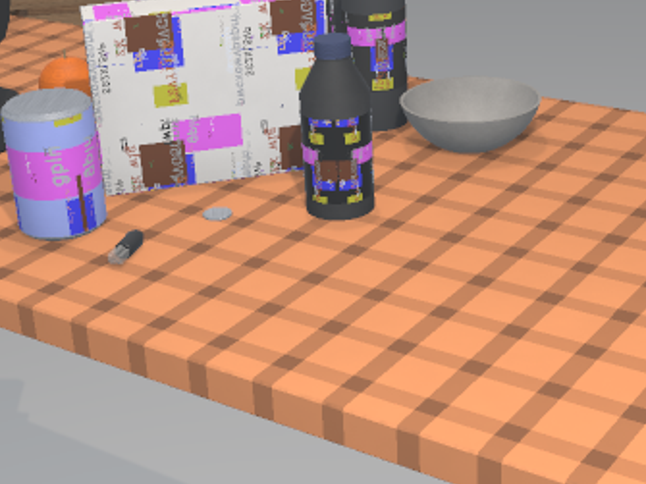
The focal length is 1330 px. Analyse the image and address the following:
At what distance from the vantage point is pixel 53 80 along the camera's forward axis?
1.34 metres

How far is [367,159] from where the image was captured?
1.09 m

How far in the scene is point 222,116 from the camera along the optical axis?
116.5 centimetres

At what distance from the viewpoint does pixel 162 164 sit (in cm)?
117.1

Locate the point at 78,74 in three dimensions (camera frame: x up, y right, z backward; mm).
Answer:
(171, -249, -1346)

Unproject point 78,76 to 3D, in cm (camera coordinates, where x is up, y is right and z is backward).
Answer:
(16.9, -24.9, -134.6)

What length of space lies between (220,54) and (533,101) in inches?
11.68

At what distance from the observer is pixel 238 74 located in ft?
3.78

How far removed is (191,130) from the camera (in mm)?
1164

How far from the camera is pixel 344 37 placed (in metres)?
1.06

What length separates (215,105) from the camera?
1159mm

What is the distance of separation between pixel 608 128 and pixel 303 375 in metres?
0.51
